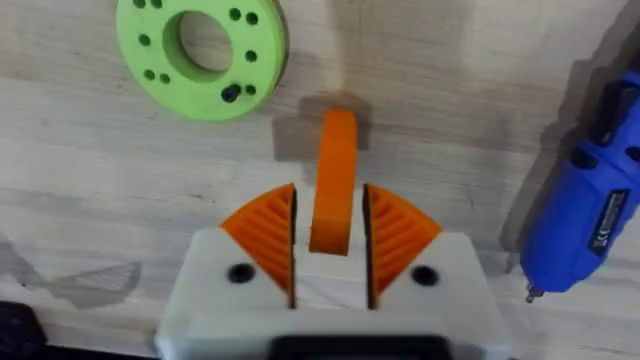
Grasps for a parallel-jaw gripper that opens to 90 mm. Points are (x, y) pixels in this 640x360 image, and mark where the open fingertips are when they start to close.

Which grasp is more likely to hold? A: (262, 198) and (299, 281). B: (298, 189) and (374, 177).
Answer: B

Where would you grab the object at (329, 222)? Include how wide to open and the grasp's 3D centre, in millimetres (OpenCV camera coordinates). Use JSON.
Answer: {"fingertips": [[295, 181], [372, 189]], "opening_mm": 41, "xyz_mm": [5, 6, 192]}

